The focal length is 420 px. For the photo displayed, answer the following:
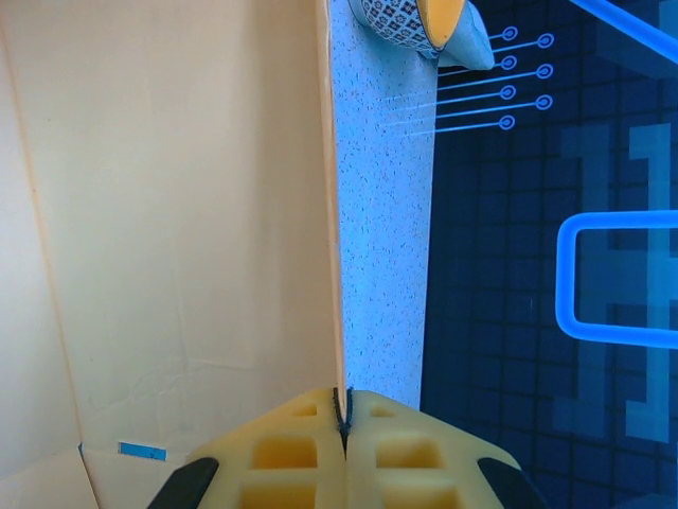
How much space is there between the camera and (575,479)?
41.6 cm

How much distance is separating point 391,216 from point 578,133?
0.232m

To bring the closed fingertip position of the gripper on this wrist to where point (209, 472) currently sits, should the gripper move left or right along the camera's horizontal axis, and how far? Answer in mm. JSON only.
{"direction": "left", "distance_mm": 20}

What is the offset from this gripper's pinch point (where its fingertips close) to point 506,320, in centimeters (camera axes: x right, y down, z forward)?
(18.4, 3.5, 36.9)

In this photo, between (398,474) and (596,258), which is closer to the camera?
(398,474)

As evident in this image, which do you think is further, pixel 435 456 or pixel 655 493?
pixel 655 493

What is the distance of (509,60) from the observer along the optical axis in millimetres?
488

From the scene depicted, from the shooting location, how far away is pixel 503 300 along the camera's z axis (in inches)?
18.30

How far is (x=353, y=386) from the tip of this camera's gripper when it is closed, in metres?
0.263

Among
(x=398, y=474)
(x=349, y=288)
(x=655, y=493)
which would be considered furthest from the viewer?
(x=655, y=493)

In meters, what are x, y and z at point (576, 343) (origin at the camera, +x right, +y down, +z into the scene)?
(0.245, 0.087, 0.427)

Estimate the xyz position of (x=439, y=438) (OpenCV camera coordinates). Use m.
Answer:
(0.016, 0.030, 0.068)

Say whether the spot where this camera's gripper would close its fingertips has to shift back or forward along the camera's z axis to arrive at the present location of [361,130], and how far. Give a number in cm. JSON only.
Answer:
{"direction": "forward", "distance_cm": 25.7}

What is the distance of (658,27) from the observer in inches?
16.55

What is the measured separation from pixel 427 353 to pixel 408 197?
19.0 cm

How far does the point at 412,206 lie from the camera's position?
45.7 cm

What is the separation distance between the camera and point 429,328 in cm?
50.2

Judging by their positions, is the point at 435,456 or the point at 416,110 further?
the point at 416,110

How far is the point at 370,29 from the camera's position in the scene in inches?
14.12

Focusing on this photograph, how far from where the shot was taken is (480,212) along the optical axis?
48.6cm

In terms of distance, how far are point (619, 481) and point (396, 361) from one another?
242 mm

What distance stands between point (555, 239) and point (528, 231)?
0.095ft

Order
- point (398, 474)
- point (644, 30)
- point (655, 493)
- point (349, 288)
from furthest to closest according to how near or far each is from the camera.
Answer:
1. point (644, 30)
2. point (655, 493)
3. point (349, 288)
4. point (398, 474)

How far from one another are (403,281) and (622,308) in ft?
0.721

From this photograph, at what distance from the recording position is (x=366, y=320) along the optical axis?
0.363m

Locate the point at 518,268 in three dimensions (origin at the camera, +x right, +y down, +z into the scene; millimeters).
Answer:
(198, 11, 461)

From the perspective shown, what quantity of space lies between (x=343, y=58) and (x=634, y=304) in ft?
1.188
